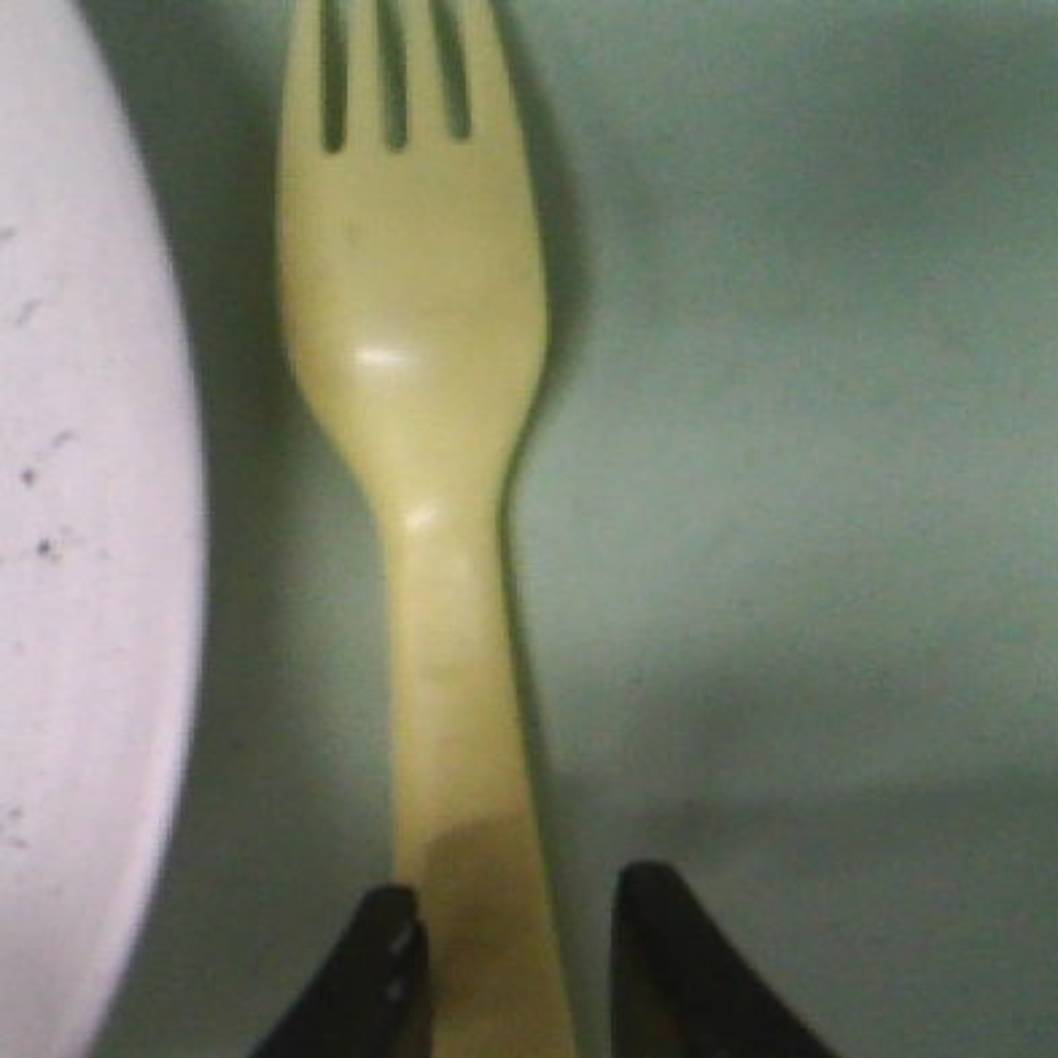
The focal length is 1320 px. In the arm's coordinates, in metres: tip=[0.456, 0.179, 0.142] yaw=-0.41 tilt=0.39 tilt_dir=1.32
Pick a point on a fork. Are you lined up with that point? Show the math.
Fork: pixel (413, 284)
Going straight down, the gripper lands at: (549, 948)
Offset right in the image ≈ -0.011 m
Offset up in the image ≈ 0.064 m
Image right, in the arm's axes = (cos(yaw), sin(yaw)) = (cos(-0.41), sin(-0.41)) = (0.917, -0.399)
Image up, in the arm's axes = (-sin(yaw), cos(yaw)) = (0.399, 0.917)
Move = offset right * image right + offset up * image up = -0.011 * (0.917, -0.399) + 0.064 * (0.399, 0.917) = (0.015, 0.063) m
Target = tip + move = (0.456, 0.179) + (0.015, 0.063) = (0.471, 0.242) m
Length of the move = sqrt(0.015^2 + 0.063^2) = 0.065 m
Lined up (within 0.02 m)? 0.065 >= 0.02, so no
